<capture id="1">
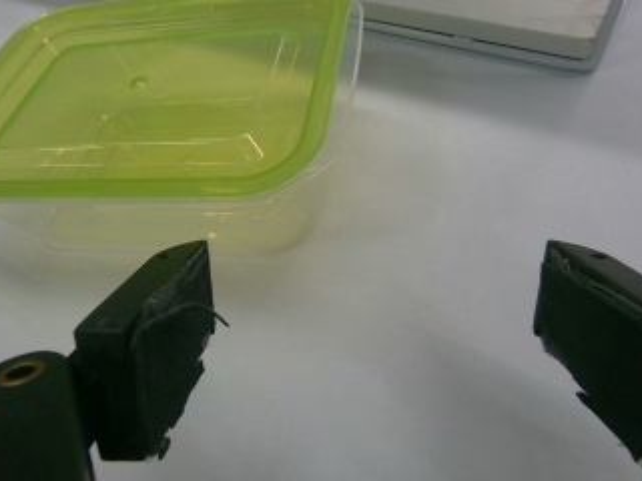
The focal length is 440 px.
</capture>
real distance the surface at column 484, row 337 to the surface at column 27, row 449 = 12 cm
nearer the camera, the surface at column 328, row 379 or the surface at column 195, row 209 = The surface at column 328, row 379
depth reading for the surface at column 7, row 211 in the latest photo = 21 cm
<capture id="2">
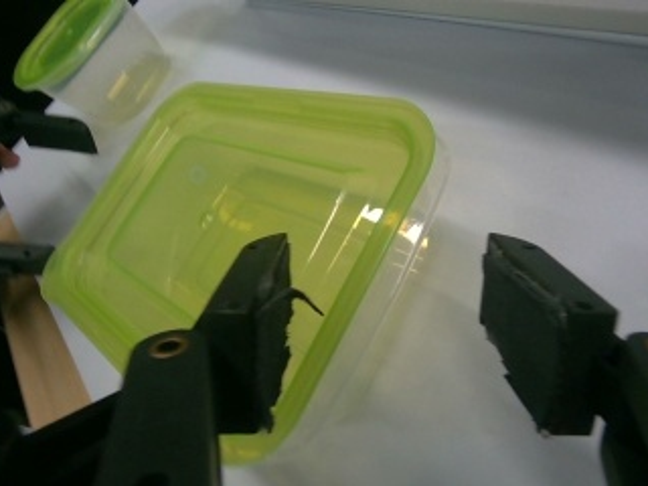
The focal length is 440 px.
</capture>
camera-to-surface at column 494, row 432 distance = 12 cm
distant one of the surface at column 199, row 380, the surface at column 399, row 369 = The surface at column 399, row 369
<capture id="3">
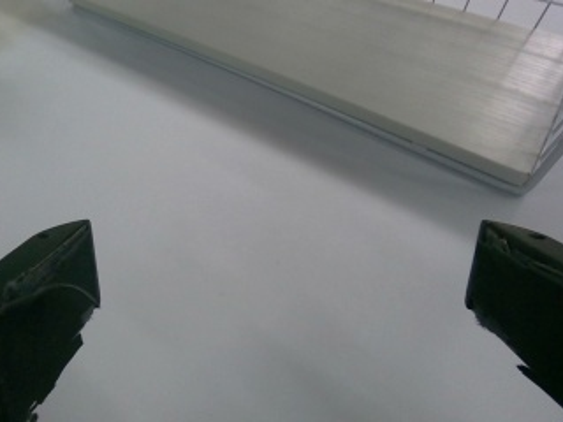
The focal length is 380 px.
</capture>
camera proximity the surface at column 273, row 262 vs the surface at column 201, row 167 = The surface at column 273, row 262
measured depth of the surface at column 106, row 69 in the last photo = 28 cm
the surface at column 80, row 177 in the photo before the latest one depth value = 34 cm
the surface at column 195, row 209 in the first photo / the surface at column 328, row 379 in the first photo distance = 9 cm
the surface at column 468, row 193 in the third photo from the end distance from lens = 16 cm
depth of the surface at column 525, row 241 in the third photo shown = 8 cm
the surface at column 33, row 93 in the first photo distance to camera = 19 cm
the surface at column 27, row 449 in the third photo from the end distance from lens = 5 cm
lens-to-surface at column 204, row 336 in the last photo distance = 17 cm
